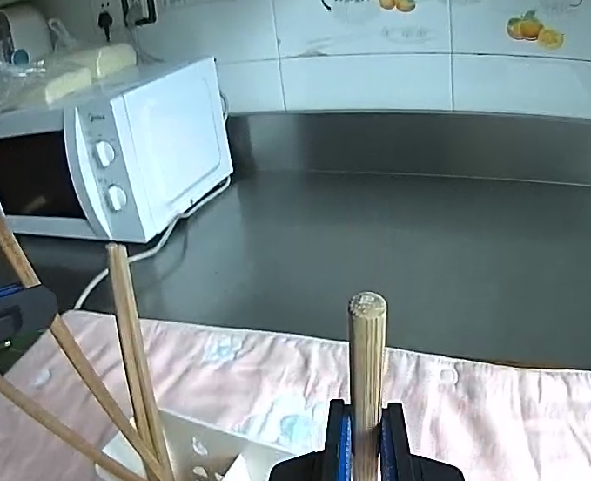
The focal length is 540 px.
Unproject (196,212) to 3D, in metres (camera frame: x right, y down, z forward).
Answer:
(-0.181, -0.053, 0.969)

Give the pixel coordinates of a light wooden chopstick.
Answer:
(366, 389)

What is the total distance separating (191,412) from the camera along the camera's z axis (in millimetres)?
495

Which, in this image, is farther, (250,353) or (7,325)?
(250,353)

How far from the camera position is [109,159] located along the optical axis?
2.582ft

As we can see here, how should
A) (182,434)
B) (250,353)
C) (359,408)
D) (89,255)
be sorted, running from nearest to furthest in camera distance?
(359,408) < (182,434) < (250,353) < (89,255)

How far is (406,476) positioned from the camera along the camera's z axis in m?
0.08

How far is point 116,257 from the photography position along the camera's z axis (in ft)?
0.94

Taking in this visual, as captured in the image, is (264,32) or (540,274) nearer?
(540,274)

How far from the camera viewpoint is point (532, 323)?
559mm

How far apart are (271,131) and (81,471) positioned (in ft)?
2.55

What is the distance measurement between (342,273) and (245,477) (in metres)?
0.45

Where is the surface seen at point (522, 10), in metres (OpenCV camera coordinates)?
(0.374, -0.401, 0.799)

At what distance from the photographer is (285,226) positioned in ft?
2.82

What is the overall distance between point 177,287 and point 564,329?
1.664ft

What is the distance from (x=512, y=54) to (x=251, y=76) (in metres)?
0.50

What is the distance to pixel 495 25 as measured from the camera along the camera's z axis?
0.83 m

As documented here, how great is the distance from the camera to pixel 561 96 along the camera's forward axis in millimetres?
840
